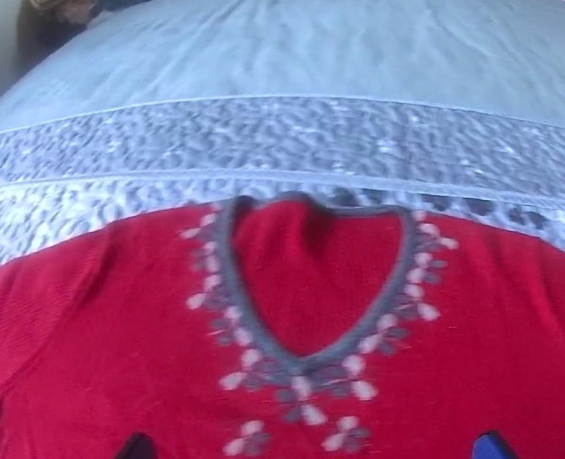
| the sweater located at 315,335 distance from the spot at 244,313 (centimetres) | 5 |
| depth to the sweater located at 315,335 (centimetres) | 24 |
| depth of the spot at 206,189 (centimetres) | 36 |
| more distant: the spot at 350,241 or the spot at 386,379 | spot at 350,241 |
